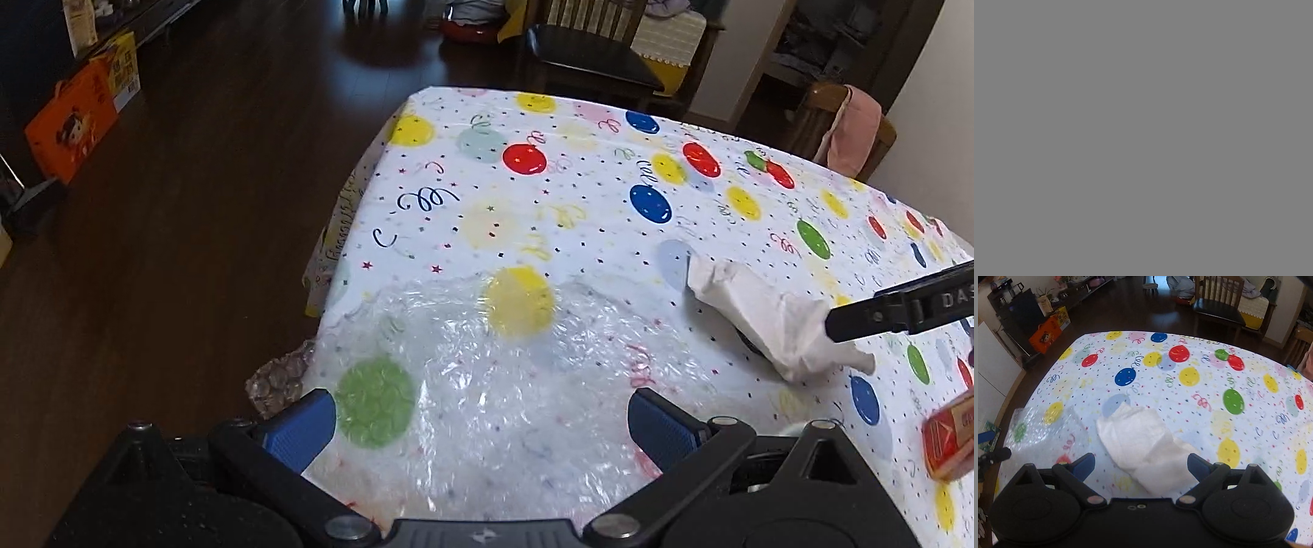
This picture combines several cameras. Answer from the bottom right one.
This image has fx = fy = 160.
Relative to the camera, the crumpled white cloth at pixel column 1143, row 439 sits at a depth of nine inches.
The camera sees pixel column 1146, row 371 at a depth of eleven inches.
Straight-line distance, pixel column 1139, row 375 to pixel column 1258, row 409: nine inches.
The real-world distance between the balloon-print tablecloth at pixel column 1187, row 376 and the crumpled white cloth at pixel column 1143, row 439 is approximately six inches.
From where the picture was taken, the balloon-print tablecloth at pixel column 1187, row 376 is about eleven inches away.
